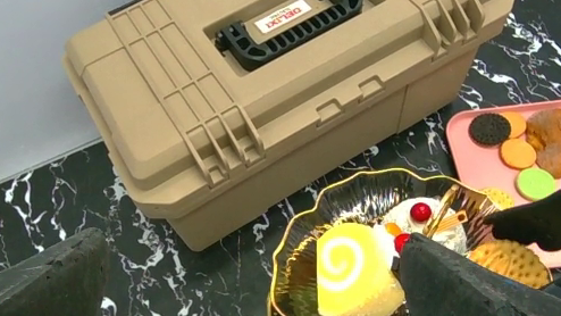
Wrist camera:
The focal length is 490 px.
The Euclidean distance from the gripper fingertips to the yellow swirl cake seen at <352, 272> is 15.3 centimeters.
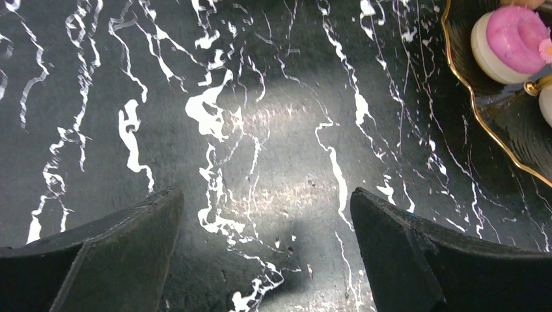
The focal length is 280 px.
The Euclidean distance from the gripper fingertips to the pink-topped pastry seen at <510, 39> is 24.8 centimeters.
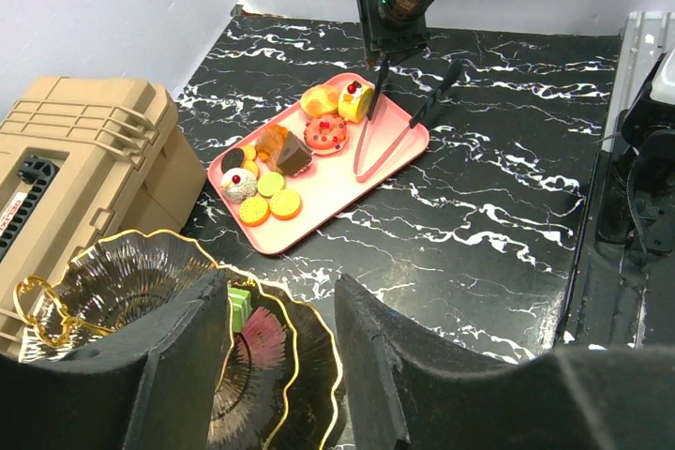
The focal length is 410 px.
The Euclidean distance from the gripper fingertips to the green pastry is 24.4 centimeters.
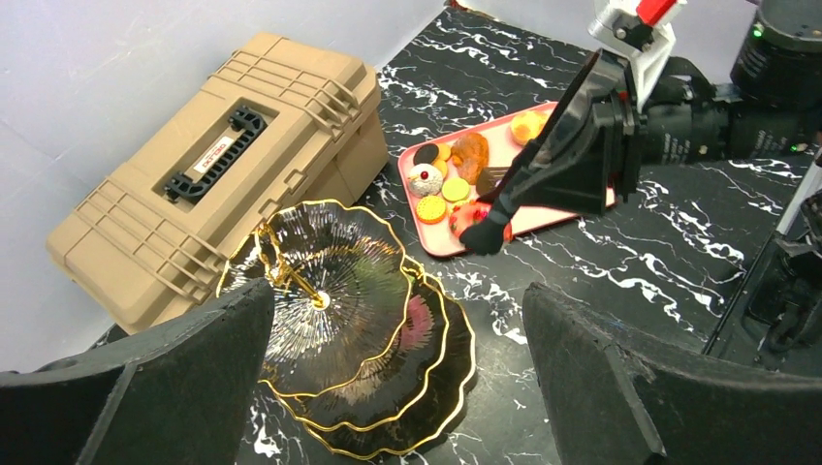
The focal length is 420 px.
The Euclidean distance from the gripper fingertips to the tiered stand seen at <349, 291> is 21.8 centimeters.
